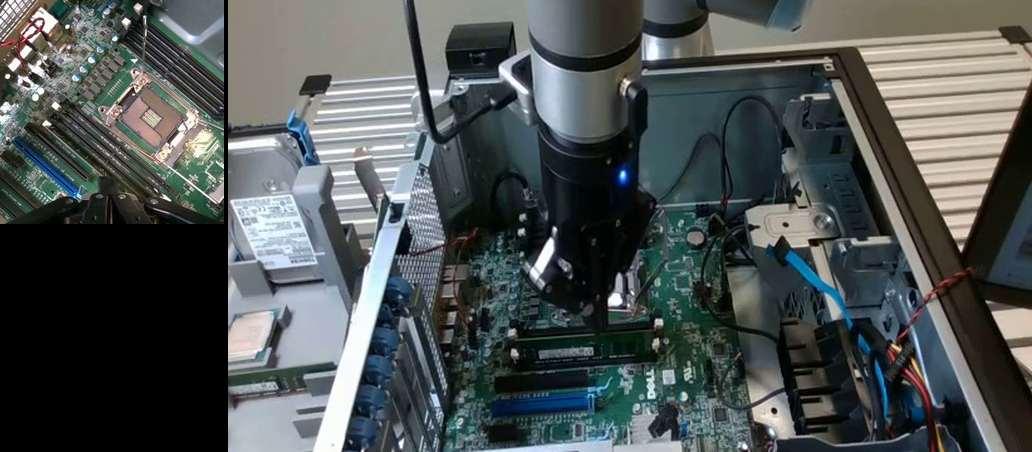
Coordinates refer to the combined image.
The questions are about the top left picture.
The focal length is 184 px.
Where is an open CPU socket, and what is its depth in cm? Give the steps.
Position in the image: (156, 119)
Edges: (130, 143), (172, 91)
Span in the image = sqrt((172 - 130)**2 + (143 - 91)**2) = 67 px
Actual span ~ 7.5 cm
Distance from the camera = focal length * actual span / span in the image = 184 * 7.5 / 67 = 20.6 cm
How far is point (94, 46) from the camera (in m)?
0.21
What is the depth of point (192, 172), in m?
0.20
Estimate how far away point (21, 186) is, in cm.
20.5
